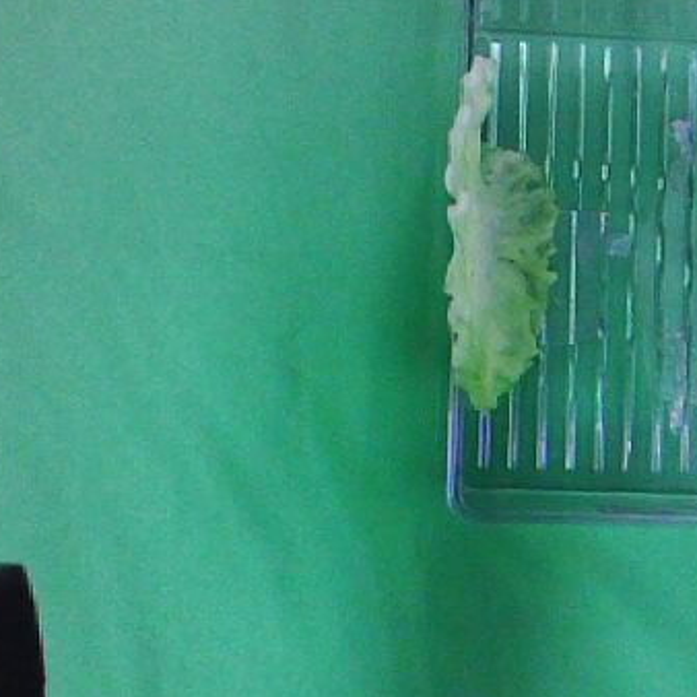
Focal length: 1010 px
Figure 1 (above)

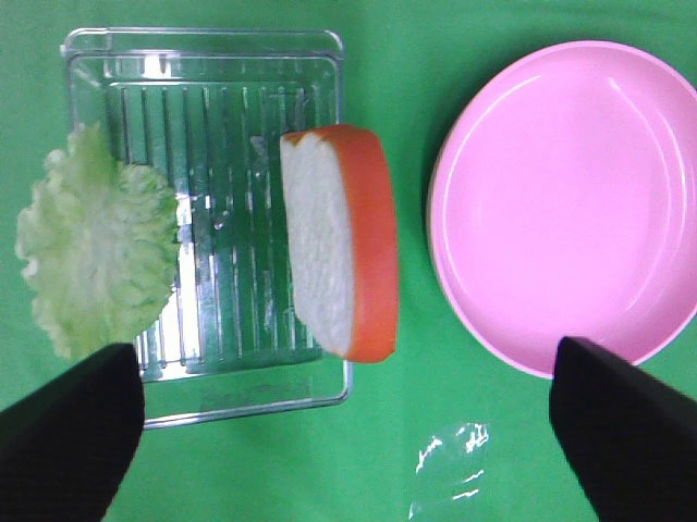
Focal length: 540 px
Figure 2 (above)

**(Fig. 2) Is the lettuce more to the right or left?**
left

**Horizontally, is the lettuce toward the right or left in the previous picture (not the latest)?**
right

